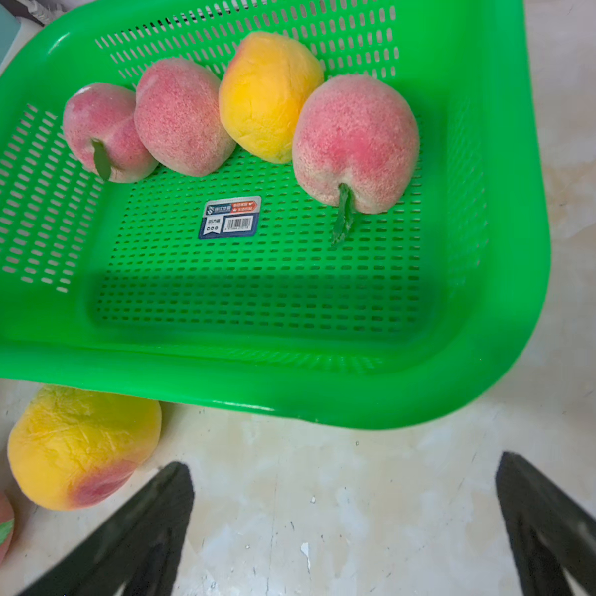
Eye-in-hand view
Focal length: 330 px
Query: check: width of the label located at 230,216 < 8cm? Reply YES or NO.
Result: YES
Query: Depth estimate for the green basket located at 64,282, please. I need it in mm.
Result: 289mm
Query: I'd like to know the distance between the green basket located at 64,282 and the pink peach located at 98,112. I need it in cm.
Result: 13.6cm
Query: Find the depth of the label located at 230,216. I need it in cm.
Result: 27.9cm
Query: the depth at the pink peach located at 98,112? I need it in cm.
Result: 26.9cm
